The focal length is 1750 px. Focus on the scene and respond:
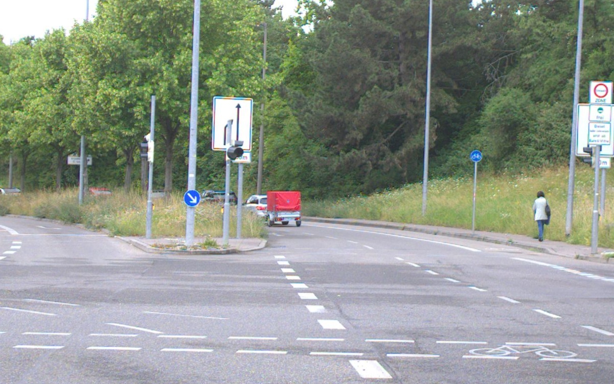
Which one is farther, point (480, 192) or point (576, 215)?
point (480, 192)

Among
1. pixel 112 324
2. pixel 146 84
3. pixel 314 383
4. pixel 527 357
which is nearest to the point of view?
pixel 314 383

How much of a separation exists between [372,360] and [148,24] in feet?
158

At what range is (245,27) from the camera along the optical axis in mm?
62574

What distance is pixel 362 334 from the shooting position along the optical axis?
18.5 m

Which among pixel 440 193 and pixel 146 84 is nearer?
pixel 146 84

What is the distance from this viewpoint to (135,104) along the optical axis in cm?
6030

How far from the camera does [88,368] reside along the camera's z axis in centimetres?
1444

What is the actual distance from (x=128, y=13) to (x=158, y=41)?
1898 millimetres

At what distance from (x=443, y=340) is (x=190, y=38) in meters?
45.4

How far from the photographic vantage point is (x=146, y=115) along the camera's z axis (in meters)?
61.5

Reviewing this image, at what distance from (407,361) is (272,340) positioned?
231 cm

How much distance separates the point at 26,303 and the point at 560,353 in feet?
29.2

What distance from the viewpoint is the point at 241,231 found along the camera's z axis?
46.5 metres

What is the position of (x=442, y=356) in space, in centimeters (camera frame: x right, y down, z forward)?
(126, 152, 1628)

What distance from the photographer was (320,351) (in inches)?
652

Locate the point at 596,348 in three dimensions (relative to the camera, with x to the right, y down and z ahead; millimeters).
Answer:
(2875, 1545, 17448)

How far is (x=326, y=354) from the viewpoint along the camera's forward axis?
53.0 ft

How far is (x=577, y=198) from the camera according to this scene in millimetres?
70017

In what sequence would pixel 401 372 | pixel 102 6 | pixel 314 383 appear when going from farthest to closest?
1. pixel 102 6
2. pixel 401 372
3. pixel 314 383

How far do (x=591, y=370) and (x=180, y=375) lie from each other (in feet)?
11.9

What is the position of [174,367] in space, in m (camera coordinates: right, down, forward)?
(-1.11, 1.46, 14.62)

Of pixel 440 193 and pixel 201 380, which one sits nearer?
pixel 201 380
